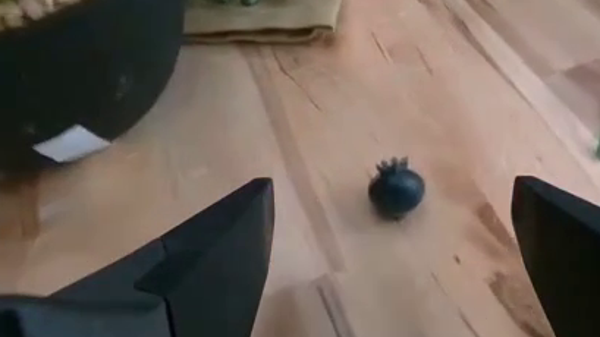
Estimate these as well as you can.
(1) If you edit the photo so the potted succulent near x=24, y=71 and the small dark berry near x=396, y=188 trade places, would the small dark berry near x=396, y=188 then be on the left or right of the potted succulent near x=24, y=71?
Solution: Left.
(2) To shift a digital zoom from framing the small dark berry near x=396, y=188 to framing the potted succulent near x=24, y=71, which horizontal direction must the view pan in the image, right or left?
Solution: Left.
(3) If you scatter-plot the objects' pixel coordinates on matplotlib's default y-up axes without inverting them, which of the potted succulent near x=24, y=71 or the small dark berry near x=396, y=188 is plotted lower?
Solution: The potted succulent.
